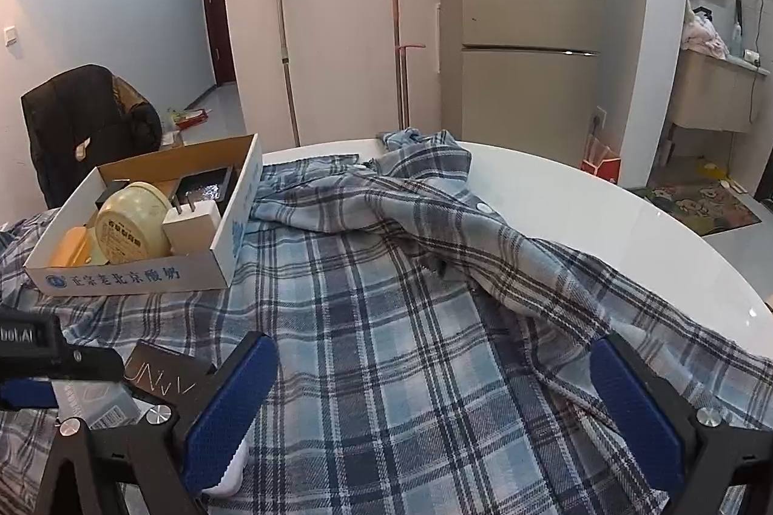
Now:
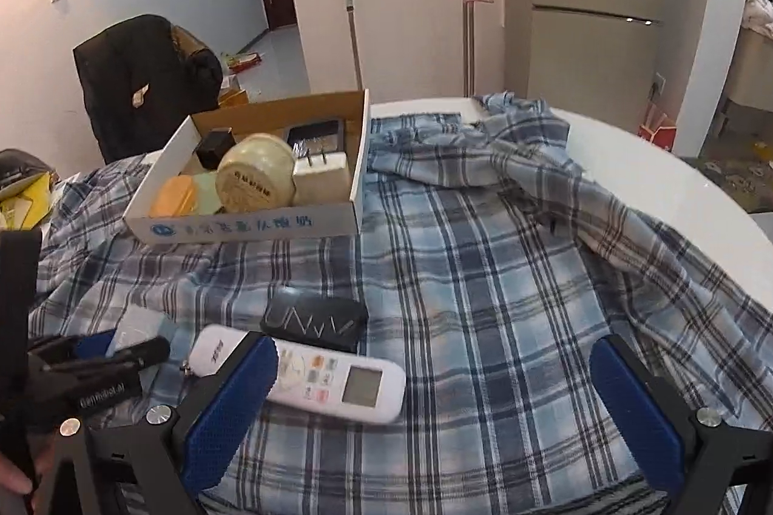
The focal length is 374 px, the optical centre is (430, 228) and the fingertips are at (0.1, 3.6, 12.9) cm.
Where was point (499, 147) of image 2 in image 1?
[381, 184]
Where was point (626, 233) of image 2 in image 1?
[522, 268]
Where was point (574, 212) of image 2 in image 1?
[461, 249]
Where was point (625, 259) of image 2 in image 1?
[523, 300]
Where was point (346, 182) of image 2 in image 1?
[211, 231]
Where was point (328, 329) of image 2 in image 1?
[173, 389]
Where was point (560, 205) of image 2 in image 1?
[445, 242]
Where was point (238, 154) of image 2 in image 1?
[114, 202]
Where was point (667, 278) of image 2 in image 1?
[578, 319]
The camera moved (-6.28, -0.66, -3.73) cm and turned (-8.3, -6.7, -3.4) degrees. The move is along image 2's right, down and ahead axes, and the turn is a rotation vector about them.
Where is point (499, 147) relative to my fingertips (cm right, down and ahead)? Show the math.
In image 1: (381, 184)
Lens distortion: small
Without the rotation = (381, 184) rotated by (8.3, 6.7, 3.4) degrees = (429, 127)
Parallax in x = 429 - 499 = -70 px
Pixels from centre = 429 - 430 = -1 px
Depth = (focal length * move right - pixels from centre * move ahead) / parallax = (374 * (-6.28) - (-1) * (-3.73)) / (-70) = (-2348.72 - 3.73) / (-70) = -2352.45 / (-70) = 33.6 cm
Right of the camera ≈ 6.3 cm
Down from the camera ≈ -7.4 cm
From the fingertips = (right, down, depth) - fingertips = (6.3, -7.4, 33.6) - (0.1, 3.6, 12.9) = (6.2, -11.0, 20.7) cm
Would the fingertips close on that exact spot? no
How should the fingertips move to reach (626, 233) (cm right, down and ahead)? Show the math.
In image 1: (522, 268)
Lens distortion: too large to triangulate
Depth ≈ 23.9 cm
Right of the camera ≈ 13.9 cm
Down from the camera ≈ 0.4 cm
From the fingertips = (right, down, depth) - fingertips = (13.9, 0.4, 23.9) - (0.1, 3.6, 12.9) = (13.8, -3.2, 11.0) cm
Would the fingertips close on that exact spot? no
